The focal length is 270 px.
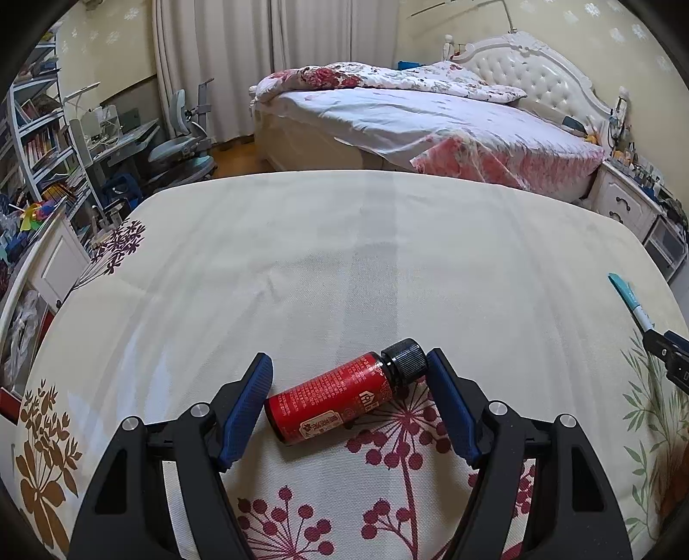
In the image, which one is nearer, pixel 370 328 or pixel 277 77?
pixel 370 328

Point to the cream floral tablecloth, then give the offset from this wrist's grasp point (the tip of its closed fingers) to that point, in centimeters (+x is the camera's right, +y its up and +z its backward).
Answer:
(344, 258), offset (-0.2, 5.6, -4.8)

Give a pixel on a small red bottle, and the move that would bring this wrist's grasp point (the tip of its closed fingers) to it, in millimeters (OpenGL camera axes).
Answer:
(333, 394), offset (-6, -6, 32)

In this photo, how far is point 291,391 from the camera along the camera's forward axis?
0.101m

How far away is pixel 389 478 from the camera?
0.091 m

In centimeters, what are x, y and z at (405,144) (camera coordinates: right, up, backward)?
(11.2, 28.6, -45.5)

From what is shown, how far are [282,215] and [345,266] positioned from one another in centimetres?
8.4

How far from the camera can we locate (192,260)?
0.597 feet

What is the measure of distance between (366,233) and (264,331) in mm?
105

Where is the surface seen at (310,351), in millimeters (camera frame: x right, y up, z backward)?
(-20, -32, -134)

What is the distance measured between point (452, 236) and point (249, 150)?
245.9 cm

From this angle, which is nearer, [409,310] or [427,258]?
[409,310]

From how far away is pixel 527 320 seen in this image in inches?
5.63

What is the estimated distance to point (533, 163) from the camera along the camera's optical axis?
0.578 meters

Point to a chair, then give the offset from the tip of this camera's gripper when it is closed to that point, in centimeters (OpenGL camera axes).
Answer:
(181,142), offset (-121.8, 110.7, -128.3)

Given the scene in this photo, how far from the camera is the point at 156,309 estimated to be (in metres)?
0.150

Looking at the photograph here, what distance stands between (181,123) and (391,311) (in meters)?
1.968

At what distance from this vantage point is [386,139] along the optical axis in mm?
493

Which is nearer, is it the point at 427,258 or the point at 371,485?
the point at 371,485

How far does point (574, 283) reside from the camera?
163 millimetres
